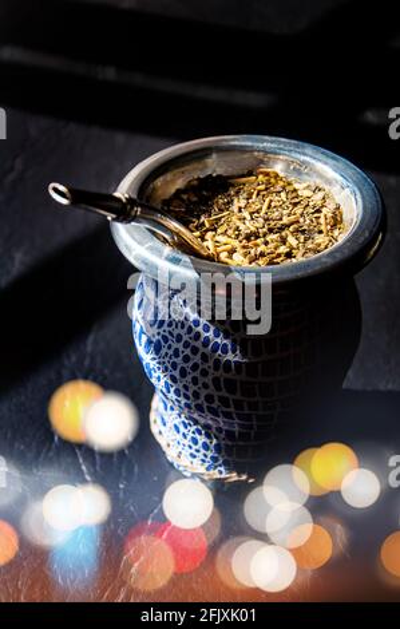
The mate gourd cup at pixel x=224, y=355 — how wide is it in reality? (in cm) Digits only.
7.2
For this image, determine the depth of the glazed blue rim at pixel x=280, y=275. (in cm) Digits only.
38.3
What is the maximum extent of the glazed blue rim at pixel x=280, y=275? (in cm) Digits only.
8.4
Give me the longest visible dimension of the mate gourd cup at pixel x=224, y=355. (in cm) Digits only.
11.0
